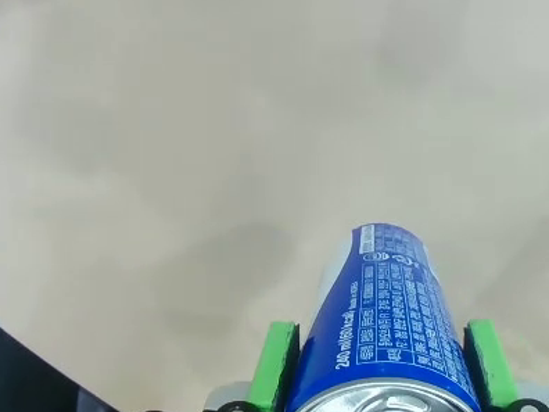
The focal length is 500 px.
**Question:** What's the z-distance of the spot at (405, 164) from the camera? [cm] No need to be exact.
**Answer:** Approximately 36 centimetres.

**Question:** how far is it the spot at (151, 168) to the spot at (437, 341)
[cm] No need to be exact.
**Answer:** Approximately 29 centimetres.

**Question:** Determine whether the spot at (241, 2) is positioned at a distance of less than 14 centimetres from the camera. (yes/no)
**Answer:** No.

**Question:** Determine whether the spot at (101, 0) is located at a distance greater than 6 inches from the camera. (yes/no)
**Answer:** Yes.

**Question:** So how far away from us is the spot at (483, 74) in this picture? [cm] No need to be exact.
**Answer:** Approximately 34 centimetres.

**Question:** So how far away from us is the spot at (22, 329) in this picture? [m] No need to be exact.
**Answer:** Approximately 0.41 metres.

